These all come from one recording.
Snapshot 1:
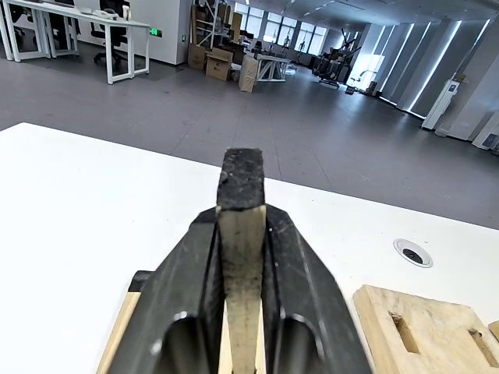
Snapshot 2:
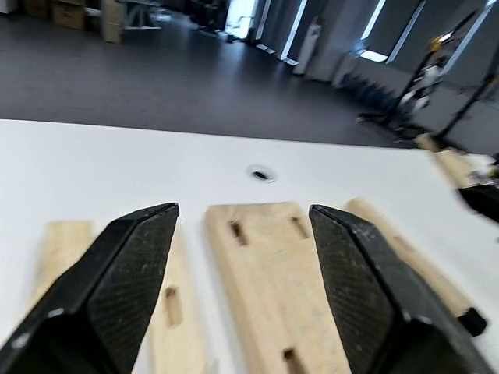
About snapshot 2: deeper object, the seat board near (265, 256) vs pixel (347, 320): seat board near (265, 256)
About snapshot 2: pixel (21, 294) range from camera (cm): 18.2
